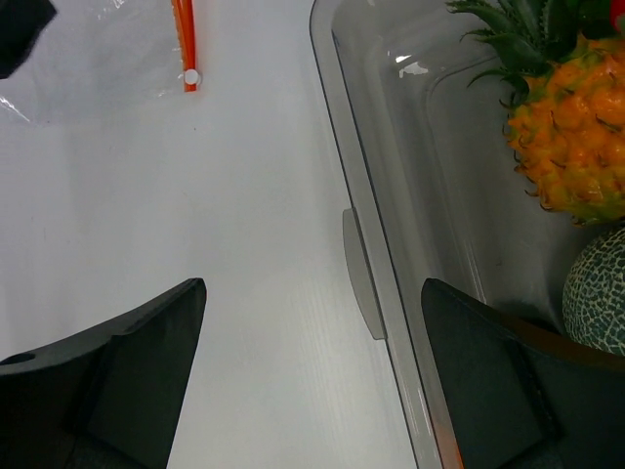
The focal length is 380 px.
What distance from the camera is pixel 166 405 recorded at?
11.2 centimetres

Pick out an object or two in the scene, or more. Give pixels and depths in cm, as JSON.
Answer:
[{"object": "netted green melon", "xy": [601, 304], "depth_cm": 20.2}, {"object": "pineapple", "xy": [571, 137], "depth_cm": 21.1}]

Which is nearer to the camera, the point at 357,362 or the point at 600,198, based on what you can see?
the point at 600,198

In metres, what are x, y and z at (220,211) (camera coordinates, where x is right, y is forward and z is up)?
(-0.101, 0.401, 0.028)

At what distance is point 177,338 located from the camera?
0.394 ft

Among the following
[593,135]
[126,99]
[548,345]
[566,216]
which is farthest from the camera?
[126,99]

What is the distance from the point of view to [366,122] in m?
0.344

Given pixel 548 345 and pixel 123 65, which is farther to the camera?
pixel 123 65

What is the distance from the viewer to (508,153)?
30.4 cm

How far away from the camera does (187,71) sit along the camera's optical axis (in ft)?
1.318

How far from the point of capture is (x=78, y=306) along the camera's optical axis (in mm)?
475

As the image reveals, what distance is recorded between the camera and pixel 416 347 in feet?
0.831

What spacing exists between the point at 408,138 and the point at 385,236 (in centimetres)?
11.9

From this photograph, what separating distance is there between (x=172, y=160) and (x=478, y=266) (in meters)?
0.330

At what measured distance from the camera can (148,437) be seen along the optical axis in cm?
10.0

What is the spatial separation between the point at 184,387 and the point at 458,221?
0.260 metres

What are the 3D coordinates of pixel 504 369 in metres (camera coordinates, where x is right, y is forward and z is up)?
(0.042, 0.085, -0.030)

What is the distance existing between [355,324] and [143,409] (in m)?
0.269
